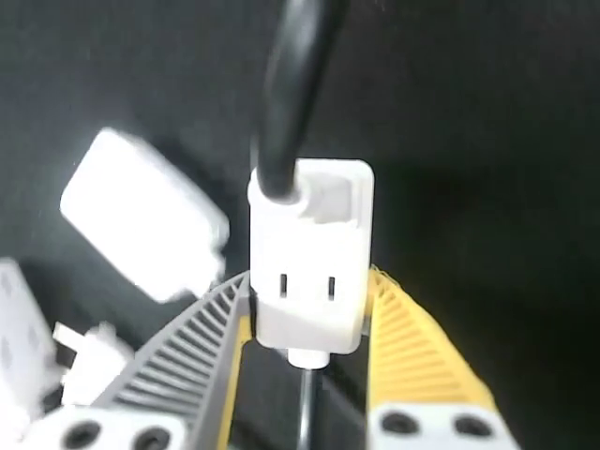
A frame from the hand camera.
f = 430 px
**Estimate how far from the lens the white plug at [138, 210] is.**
14 centimetres or so.

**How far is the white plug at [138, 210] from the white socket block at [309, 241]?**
About 6 centimetres apart.

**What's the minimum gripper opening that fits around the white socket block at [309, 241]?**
3 centimetres or so.

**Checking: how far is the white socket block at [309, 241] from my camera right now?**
11 centimetres from the camera.

